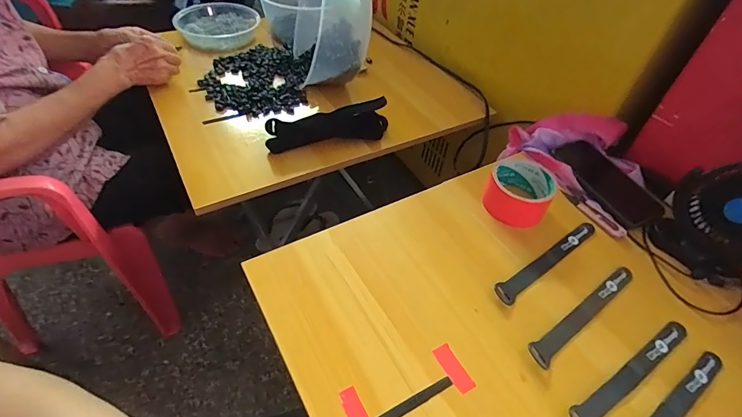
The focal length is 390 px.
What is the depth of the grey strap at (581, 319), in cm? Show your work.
Edges: (624, 267), (535, 361)
Real size: about 14.4 cm
Size in pixels = sqrt((624 - 535)^2 + (361 - 267)^2) = 129 px
Distance from the camera = focal length * real size / size in pixels = 390 * 14.4 / 129 = 43.5 cm
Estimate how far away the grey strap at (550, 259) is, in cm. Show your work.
Edges: (499, 298), (586, 222)
Real size: about 14.3 cm
Size in pixels = sqrt((586 - 499)^2 + (298 - 222)^2) = 116 px
Distance from the camera = focal length * real size / size in pixels = 390 * 14.3 / 116 = 48.1 cm
